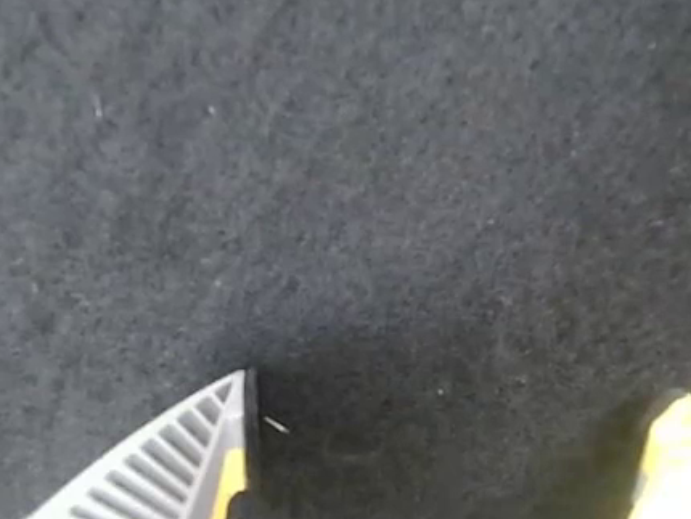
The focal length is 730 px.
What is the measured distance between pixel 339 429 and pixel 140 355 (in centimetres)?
3.4

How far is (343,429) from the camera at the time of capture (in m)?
0.118

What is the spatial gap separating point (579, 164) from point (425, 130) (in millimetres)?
23

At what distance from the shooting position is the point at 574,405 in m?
0.122

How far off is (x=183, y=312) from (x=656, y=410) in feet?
0.254

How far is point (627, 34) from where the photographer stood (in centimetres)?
10.4

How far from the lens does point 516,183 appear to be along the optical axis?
109mm

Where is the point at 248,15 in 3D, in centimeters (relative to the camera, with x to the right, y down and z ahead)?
(-1.3, -3.2, 9.7)

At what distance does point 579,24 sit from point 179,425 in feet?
0.254

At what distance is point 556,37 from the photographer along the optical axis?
103 millimetres

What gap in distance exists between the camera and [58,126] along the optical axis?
0.098 metres

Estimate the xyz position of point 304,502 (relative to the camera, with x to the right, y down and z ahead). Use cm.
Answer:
(-0.7, 4.1, 12.2)

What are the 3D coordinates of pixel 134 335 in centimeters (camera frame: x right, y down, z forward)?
(-3.2, 1.1, 10.9)

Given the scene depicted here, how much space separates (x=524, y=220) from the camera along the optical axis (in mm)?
111

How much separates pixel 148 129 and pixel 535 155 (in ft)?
0.180

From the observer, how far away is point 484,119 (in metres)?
0.105

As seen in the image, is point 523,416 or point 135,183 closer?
point 135,183

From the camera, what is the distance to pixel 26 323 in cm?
10.6

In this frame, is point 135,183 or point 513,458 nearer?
point 135,183

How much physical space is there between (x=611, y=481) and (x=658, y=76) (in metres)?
0.067
